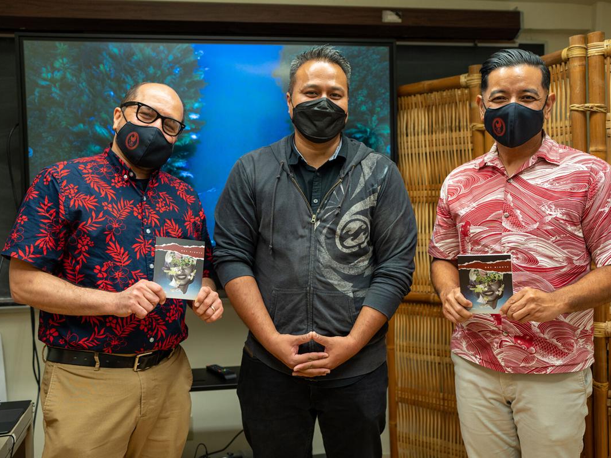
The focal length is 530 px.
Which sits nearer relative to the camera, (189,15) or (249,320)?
(249,320)

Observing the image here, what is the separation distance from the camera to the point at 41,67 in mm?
2610

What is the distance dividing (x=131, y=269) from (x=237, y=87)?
1463 mm

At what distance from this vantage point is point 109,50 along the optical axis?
2667mm

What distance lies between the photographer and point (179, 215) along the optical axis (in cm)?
178

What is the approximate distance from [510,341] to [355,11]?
6.95 ft

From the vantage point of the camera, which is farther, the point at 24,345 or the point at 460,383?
the point at 24,345

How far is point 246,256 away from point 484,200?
0.80 meters

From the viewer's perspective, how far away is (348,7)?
2978 millimetres

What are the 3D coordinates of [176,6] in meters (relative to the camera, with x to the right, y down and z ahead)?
(-0.70, -1.21, 2.86)

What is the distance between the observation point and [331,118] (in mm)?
1675

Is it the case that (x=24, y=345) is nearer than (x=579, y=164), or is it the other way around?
(x=579, y=164)

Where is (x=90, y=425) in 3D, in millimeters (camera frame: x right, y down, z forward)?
(-646, 590, 1593)

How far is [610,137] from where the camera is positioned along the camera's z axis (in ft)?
7.23

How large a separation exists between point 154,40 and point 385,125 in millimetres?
1283

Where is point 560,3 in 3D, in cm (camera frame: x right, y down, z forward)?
(160, -141, 328)

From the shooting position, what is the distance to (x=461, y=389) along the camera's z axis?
175 cm

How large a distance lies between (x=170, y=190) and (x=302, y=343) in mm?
699

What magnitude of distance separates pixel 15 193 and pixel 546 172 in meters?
2.58

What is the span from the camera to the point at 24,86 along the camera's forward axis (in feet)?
8.54

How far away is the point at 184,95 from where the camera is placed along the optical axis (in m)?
2.76
